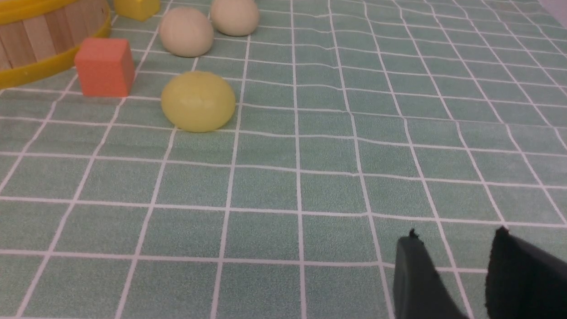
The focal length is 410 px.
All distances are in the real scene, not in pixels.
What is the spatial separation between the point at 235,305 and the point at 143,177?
11.7 cm

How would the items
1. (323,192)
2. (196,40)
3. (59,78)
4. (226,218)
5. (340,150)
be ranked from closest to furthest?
(226,218) → (323,192) → (340,150) → (59,78) → (196,40)

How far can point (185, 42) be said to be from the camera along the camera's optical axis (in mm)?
401

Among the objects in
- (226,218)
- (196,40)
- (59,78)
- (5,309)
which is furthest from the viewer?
(196,40)

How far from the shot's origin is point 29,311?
0.21 meters

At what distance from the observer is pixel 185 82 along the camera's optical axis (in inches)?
12.25

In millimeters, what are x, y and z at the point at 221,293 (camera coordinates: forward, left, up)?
(227, 34, -74)

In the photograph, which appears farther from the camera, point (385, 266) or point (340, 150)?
point (340, 150)

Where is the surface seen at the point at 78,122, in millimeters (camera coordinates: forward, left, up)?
(327, 159, 28)

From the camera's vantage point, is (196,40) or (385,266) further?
(196,40)

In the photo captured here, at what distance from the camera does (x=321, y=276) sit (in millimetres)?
238

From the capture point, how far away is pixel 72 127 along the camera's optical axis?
0.32 meters

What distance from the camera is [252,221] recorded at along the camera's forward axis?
10.42 inches

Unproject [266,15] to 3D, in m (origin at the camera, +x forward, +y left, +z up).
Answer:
(0.495, 0.020, 0.171)

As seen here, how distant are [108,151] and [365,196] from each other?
0.19 metres

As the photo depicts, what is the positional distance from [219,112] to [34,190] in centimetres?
13.4

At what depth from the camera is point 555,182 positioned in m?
0.31

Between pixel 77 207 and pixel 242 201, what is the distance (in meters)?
0.10

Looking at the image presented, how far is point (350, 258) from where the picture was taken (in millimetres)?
248

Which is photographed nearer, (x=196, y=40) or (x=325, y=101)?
(x=325, y=101)

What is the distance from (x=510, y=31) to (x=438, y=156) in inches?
11.44

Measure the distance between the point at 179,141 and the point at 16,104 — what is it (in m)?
0.14

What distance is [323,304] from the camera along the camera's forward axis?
0.23m
